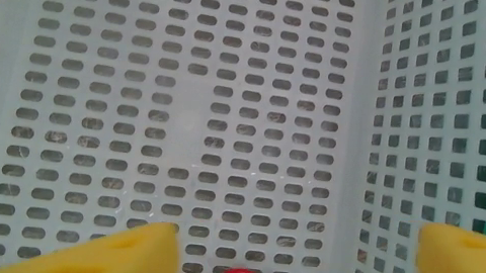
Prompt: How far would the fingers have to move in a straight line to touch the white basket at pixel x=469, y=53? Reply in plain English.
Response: The gap between the jaw tips and the white basket at pixel x=469, y=53 is about 12 cm.

